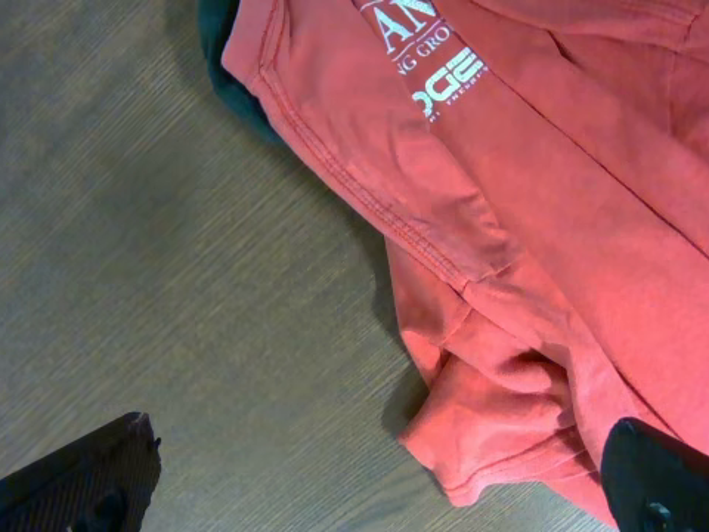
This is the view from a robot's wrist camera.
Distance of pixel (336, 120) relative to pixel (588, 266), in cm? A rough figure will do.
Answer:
Around 15 cm
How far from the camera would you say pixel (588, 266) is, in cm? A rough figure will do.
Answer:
Around 24 cm
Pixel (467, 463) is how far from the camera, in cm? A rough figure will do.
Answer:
Around 27 cm
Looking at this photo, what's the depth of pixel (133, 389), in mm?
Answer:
Around 313 mm
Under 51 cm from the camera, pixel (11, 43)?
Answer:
Yes
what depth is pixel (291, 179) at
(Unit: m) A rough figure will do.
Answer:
Around 0.30 m
